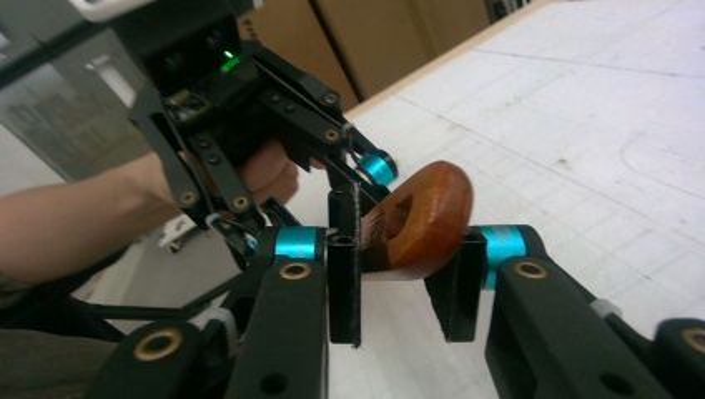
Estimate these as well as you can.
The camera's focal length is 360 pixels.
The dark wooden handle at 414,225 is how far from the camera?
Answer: I'd say 7.6 centimetres.
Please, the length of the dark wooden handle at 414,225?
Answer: It's about 3.2 centimetres long.
